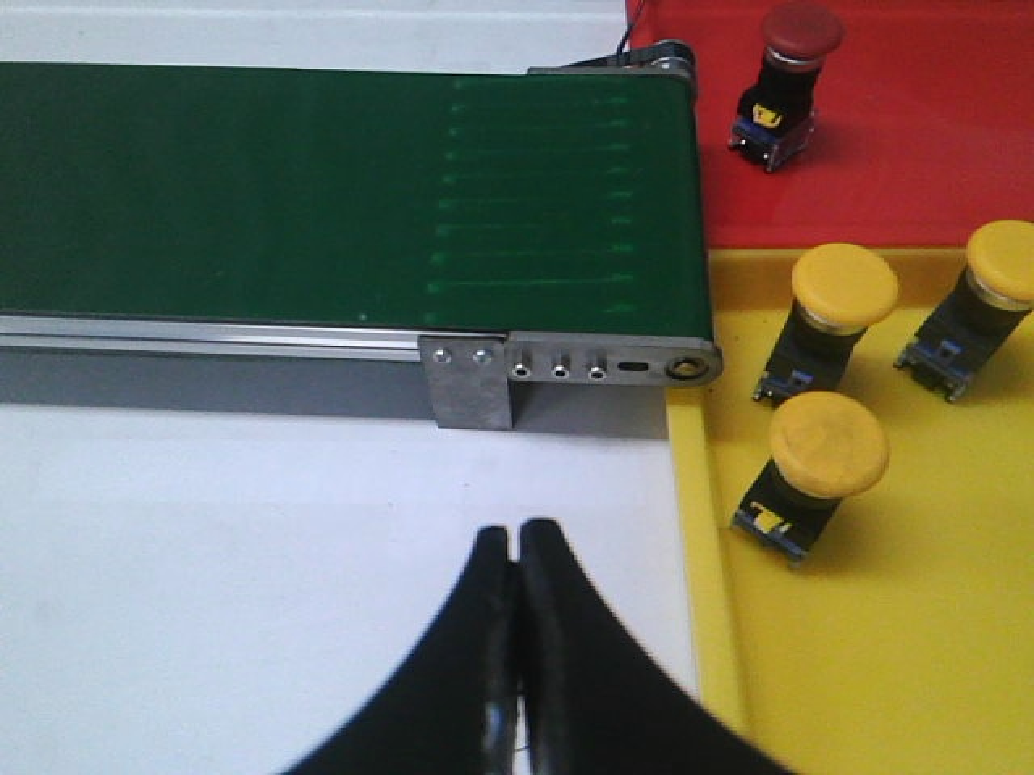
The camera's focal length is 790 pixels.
Give me the width of the yellow button at (831, 451), please.
a) 18 mm
b) 37 mm
c) 9 mm

b

Pick the farther one: the bright red tray at (921, 154) or the yellow tray at (881, 657).
a) the bright red tray
b) the yellow tray

a

How far away does the yellow button at (831, 451) sit from the point where this was shot?
a) 132 mm
b) 260 mm
c) 512 mm
d) 1009 mm

b

